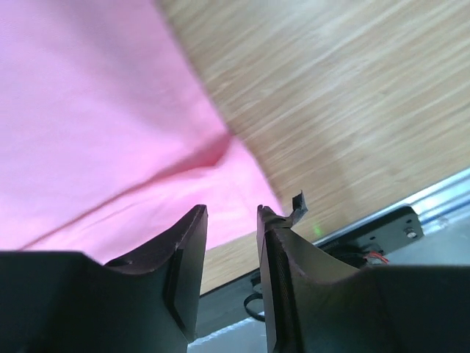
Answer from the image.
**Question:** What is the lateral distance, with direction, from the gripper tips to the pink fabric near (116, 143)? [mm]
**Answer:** 75 mm left

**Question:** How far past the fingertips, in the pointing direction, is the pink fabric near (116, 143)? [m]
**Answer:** ~0.05 m

